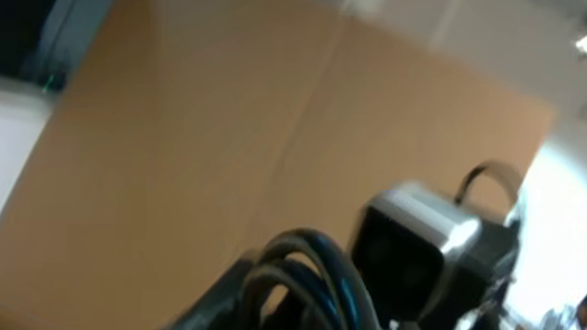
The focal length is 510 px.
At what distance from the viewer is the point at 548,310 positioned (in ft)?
10.13

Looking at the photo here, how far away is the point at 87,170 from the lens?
0.96m

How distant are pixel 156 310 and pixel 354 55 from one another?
0.56 m

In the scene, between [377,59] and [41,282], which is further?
[41,282]

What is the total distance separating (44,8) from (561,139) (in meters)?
3.12

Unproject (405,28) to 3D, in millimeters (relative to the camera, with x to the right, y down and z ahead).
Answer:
(758, -918, 3348)

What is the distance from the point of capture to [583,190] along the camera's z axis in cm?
311.3

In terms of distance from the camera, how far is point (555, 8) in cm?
302.2

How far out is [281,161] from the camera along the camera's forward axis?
0.89m

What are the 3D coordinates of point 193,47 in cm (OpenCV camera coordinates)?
(-17.1, -20.7, 92.9)

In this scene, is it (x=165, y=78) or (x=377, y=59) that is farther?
(x=165, y=78)

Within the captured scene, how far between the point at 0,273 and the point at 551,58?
10.640 ft

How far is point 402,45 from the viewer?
86.5cm

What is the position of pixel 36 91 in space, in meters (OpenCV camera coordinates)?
(-0.459, -0.134, 0.993)

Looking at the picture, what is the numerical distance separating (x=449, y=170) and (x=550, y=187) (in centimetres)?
273.2

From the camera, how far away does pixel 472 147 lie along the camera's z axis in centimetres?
83.7

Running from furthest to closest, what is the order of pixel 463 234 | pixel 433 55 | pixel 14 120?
pixel 14 120
pixel 433 55
pixel 463 234

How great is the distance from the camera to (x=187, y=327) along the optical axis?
0.635 feet

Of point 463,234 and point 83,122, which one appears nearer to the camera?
point 463,234

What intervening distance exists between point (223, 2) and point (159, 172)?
0.32 m

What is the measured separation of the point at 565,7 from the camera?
9.614ft

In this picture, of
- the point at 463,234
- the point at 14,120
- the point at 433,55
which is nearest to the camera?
the point at 463,234

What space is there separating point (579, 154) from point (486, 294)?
3466 mm
